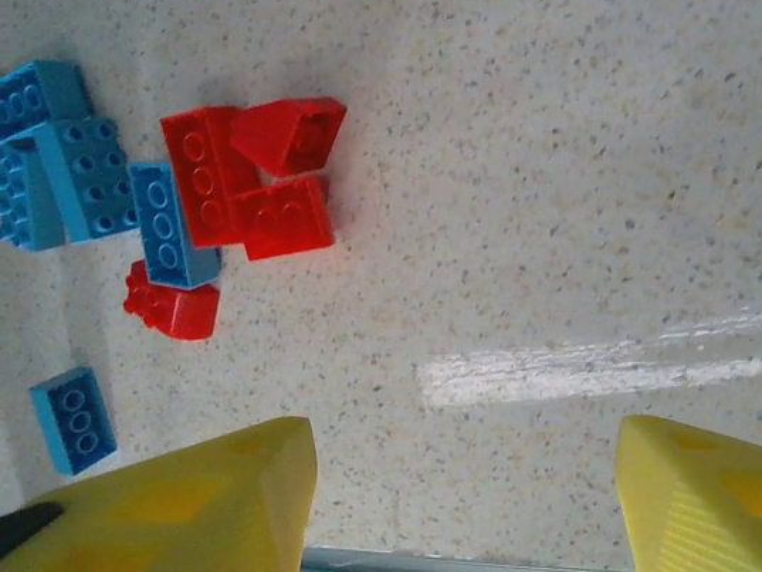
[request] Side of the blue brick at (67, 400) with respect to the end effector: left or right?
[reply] For the blue brick at (67, 400), it's left.
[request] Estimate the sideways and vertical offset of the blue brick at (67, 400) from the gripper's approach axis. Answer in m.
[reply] Go 0.265 m left and 0.191 m down.
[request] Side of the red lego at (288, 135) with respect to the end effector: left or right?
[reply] For the red lego at (288, 135), it's left.
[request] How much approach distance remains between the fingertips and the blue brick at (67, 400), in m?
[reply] 0.214 m along the approach axis.
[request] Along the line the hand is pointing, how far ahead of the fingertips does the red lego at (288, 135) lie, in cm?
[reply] 14.8 cm in the pointing direction.
